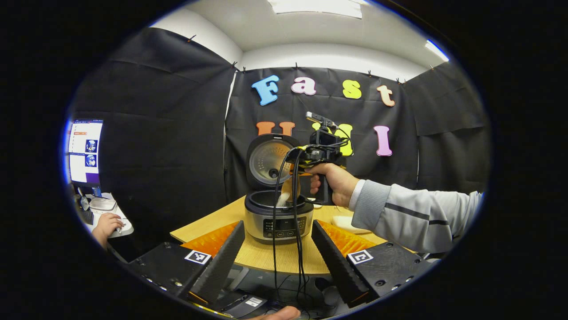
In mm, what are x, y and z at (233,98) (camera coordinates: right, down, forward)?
(-461, -659, 1149)

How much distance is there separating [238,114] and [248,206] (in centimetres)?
102.8

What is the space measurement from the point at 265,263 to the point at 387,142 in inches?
48.51

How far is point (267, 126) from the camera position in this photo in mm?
1132

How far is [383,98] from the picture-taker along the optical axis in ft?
3.175

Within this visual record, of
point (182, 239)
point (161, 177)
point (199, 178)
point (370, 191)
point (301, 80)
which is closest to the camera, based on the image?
point (370, 191)

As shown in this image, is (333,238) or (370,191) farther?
(370,191)

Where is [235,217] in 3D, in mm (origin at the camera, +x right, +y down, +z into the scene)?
(-200, 270, 535)

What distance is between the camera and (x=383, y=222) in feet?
0.570

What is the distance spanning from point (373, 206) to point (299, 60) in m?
1.667

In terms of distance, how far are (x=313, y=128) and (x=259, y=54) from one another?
53.16 inches

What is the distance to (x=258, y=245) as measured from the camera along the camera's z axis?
0.358 meters

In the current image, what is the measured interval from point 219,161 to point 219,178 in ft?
0.519

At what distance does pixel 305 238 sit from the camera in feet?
1.342

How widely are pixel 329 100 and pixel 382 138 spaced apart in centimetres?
57.7

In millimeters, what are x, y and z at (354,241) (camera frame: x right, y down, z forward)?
(57, 72, 86)

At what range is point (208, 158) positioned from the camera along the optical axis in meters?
1.022

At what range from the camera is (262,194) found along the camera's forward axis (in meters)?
0.497

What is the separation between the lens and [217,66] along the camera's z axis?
0.919 m

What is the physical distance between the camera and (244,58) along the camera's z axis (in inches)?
51.29

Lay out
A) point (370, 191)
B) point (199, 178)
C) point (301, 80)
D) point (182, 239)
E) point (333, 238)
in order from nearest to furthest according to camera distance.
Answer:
point (333, 238), point (370, 191), point (182, 239), point (199, 178), point (301, 80)

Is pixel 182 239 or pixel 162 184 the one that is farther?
pixel 162 184

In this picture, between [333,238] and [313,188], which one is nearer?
[333,238]
